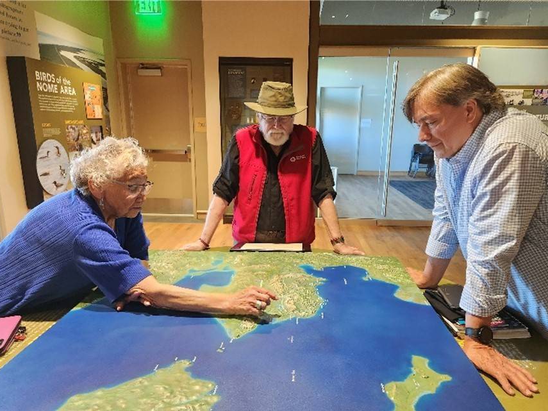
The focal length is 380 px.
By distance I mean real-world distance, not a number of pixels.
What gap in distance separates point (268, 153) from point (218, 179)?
301mm

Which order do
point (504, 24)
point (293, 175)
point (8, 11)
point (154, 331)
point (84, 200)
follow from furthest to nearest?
point (504, 24), point (8, 11), point (293, 175), point (84, 200), point (154, 331)

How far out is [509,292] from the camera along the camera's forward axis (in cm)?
119

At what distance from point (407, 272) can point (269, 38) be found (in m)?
3.67

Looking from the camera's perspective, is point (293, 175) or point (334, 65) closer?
point (293, 175)

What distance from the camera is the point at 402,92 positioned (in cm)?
494

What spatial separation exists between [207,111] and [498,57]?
141 inches

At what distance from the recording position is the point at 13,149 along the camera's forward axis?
10.0 ft

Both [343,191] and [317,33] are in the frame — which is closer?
[317,33]

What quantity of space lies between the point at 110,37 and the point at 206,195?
2337 millimetres

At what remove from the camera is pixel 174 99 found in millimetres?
5127

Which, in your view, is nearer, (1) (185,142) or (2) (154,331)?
(2) (154,331)

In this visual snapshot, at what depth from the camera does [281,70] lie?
4.52 metres

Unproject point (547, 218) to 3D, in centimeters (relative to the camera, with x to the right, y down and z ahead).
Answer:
(74, 3, 100)

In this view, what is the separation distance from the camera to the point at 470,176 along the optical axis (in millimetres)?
1089

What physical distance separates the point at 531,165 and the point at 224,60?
409cm

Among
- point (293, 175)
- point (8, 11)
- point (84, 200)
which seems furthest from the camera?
point (8, 11)

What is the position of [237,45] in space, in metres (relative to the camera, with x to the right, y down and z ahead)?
(-0.43, -1.88, 4.45)

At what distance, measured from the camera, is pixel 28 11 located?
10.5 feet

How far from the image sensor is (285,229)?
6.61 feet

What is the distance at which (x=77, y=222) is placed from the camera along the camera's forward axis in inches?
47.8

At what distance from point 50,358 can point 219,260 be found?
74cm

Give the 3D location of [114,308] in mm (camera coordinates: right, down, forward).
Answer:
(-518, 333, 1241)
